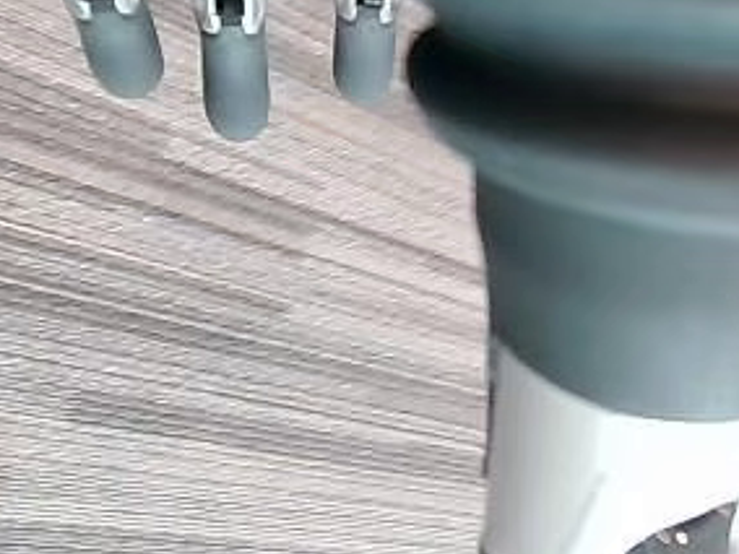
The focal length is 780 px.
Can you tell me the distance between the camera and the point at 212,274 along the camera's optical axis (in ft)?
2.127

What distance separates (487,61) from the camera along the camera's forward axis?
0.062m

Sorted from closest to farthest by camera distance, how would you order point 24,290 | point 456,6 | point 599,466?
point 456,6
point 599,466
point 24,290

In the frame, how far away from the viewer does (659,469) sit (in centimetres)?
8.2

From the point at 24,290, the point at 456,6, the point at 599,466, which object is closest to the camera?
the point at 456,6

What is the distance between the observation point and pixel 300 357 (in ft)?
2.283

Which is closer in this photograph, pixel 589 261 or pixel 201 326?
pixel 589 261

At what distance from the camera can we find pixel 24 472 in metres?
0.600

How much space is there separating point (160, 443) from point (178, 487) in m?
0.043

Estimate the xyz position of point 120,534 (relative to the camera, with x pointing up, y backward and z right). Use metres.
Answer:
(-0.207, -0.644, -0.202)

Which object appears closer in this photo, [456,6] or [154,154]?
[456,6]

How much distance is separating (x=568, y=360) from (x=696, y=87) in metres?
0.034

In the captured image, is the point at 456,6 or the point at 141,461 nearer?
the point at 456,6

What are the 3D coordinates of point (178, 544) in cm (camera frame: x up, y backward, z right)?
(-22.4, -66.8, -16.1)

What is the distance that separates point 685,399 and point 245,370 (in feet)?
2.035

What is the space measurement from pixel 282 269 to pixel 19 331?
0.690 feet

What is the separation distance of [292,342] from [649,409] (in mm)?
624

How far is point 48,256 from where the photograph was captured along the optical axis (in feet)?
1.920

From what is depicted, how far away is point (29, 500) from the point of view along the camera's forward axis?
1.988 ft

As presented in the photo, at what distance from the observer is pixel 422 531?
2.576ft

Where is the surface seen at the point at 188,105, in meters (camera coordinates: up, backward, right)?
(0.137, -0.621, -0.144)

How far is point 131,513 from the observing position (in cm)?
64.6

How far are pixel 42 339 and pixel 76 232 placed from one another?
0.084 metres
